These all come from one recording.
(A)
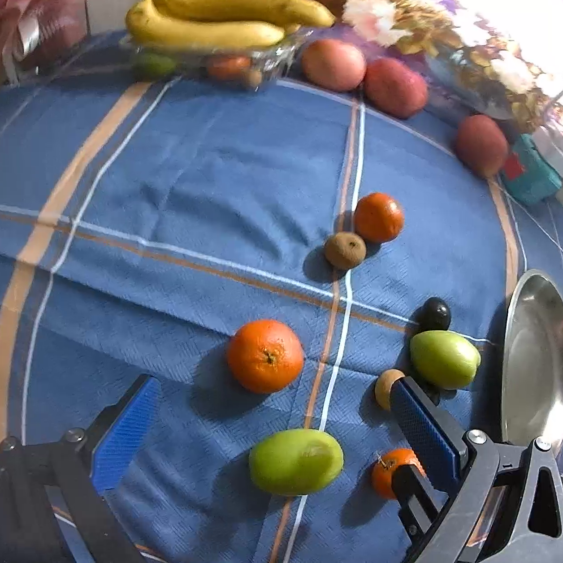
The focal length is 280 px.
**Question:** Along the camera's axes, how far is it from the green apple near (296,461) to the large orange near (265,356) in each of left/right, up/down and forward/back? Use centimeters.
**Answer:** Left 1.5 centimeters, up 5.2 centimeters, forward 1.3 centimeters

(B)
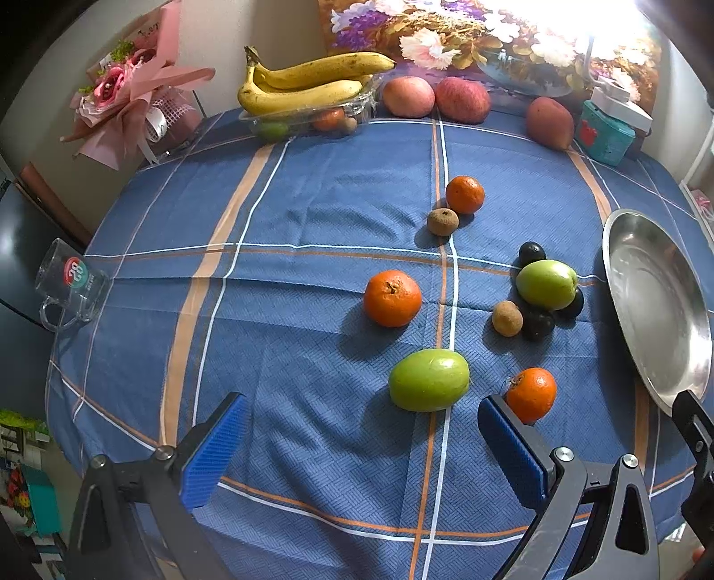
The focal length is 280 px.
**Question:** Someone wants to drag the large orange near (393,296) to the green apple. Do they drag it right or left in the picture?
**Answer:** Right

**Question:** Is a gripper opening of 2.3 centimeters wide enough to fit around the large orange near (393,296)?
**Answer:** No

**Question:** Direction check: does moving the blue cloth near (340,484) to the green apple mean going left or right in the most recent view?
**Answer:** Right

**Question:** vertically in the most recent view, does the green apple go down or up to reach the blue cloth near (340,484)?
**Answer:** Down

